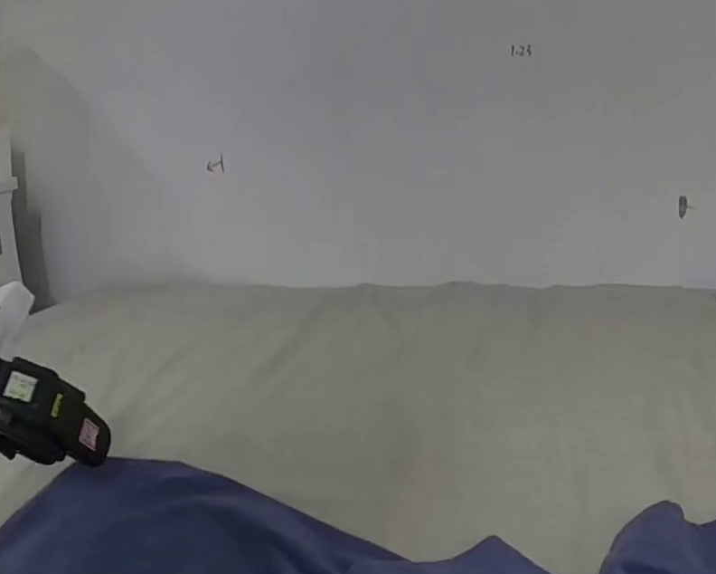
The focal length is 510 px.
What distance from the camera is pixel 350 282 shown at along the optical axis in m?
1.118

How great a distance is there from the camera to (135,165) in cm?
123.0

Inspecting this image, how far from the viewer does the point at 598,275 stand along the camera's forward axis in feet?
3.142

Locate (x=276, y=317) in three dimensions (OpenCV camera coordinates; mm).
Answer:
(-126, 42, 805)

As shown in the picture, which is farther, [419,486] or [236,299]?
[236,299]

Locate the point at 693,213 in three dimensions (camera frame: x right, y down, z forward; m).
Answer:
(0.636, -0.184, 0.875)

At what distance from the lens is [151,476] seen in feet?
1.226

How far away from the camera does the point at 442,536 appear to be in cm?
28.0

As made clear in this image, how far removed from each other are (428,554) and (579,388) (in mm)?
263

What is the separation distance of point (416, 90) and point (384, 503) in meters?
0.869

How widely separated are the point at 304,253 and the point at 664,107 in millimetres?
782

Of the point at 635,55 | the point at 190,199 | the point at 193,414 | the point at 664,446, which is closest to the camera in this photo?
the point at 664,446

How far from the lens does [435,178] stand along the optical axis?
1024mm

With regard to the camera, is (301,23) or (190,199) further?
(190,199)

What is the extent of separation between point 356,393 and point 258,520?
205 millimetres

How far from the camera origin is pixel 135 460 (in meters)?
0.408

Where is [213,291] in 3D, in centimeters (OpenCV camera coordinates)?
(-29.7, -0.2, 106.9)

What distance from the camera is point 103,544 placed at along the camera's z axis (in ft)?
1.004

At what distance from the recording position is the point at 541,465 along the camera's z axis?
1.104ft

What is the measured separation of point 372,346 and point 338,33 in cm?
72.1

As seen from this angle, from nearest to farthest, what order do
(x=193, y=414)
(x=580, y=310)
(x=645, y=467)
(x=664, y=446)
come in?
(x=645, y=467) < (x=664, y=446) < (x=193, y=414) < (x=580, y=310)

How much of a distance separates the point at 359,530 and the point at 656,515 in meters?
0.187

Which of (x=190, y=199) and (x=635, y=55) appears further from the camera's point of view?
(x=190, y=199)
